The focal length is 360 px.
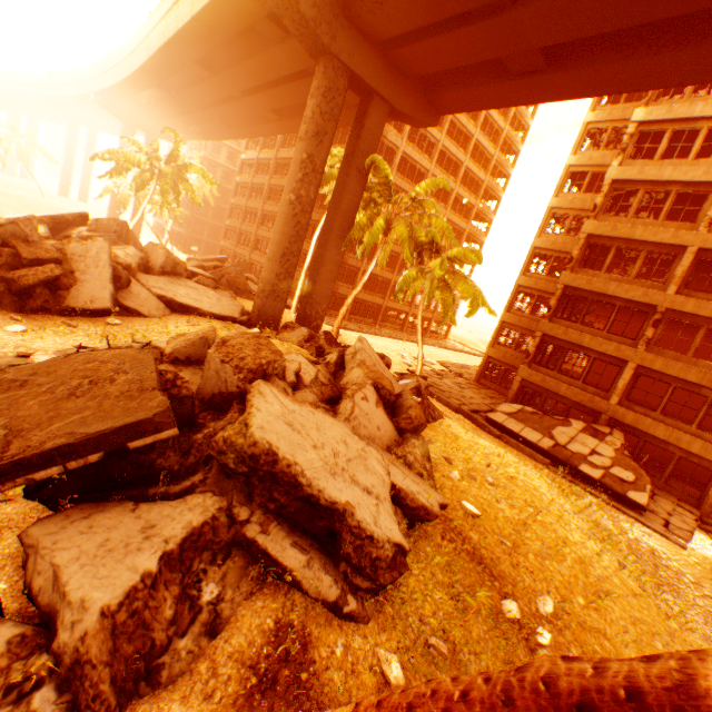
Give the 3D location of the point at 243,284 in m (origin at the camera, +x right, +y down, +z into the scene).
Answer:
(-8.32, -5.28, 26.22)

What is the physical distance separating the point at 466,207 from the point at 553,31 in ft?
119

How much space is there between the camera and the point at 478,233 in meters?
47.6

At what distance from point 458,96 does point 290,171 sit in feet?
32.6

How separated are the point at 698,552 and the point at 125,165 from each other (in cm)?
4186

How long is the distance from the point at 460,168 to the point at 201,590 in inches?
1823

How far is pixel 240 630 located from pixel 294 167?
18.7m

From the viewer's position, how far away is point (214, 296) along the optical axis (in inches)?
757

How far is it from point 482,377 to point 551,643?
79.7 ft

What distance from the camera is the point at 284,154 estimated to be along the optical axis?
4084 centimetres

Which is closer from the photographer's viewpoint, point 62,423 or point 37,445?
point 37,445

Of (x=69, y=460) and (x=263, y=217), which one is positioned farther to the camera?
(x=263, y=217)

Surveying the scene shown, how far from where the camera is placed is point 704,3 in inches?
409

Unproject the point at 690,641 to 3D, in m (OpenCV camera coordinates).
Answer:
(8.03, 6.85, 8.55)

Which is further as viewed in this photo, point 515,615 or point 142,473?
point 515,615

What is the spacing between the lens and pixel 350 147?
63.4ft

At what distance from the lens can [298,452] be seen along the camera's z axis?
5.08 meters

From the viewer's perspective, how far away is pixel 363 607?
447 cm

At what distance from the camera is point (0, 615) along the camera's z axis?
3.35 meters

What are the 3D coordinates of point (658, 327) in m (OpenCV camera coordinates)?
(15.13, -1.42, 17.83)

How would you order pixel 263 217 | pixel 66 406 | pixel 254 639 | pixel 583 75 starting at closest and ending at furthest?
1. pixel 254 639
2. pixel 66 406
3. pixel 583 75
4. pixel 263 217

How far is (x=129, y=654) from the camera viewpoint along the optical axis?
3312 millimetres

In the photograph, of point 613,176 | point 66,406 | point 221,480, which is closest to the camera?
point 66,406
